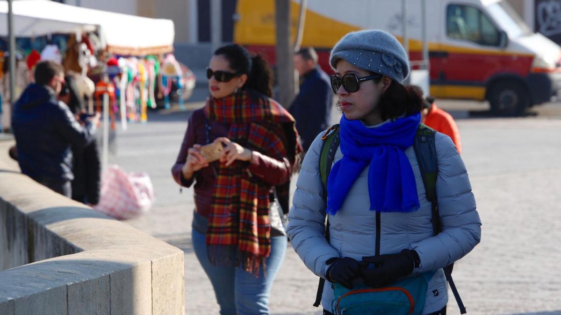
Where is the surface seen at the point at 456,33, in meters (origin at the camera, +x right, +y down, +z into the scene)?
(4.00, -2.81, 41.81)

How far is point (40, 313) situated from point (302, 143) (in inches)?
417

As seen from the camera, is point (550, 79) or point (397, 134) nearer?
point (397, 134)

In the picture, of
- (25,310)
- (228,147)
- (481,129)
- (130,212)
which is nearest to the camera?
(25,310)

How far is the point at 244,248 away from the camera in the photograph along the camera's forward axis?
8.84 metres

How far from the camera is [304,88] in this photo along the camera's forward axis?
54.3 feet

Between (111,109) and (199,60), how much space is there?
4146cm

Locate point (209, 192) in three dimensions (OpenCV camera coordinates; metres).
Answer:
(-0.35, 0.17, 9.14)

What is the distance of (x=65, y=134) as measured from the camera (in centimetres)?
1438

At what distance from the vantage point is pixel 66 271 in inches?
242

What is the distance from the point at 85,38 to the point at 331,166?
51.5ft

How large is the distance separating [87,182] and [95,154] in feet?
1.76

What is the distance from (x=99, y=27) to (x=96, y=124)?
12.7 feet

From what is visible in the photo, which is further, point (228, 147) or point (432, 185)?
point (228, 147)

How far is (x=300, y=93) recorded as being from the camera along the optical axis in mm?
16578

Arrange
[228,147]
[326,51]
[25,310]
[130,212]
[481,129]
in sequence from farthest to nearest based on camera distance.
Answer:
[326,51] > [481,129] > [130,212] > [228,147] > [25,310]

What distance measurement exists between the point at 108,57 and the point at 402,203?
1573 centimetres

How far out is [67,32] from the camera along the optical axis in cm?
2212

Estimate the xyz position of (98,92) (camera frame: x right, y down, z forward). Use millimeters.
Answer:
(-2042, -734, 20703)

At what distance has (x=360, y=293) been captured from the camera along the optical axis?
5.71m

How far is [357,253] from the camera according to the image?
19.1ft

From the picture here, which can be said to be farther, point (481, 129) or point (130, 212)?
point (481, 129)

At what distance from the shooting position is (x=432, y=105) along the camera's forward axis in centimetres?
1315
